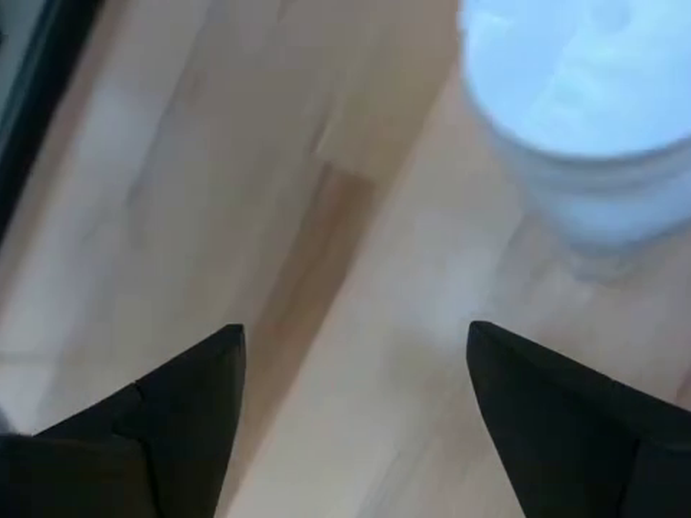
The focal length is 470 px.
The estimated depth of point (x=150, y=107) from the camera is 0.241 m.
Of point (x=467, y=112) and point (x=265, y=233), the one nearer the lens is point (x=467, y=112).
The image puts point (x=242, y=456) at a depth of 0.181 m.
Point (x=387, y=71) lies at roughly 0.179 m from the camera.
The estimated depth of point (x=176, y=217) from the camera is 0.219 m.
From where the picture was taken, point (x=290, y=271) is about 0.185 m away.
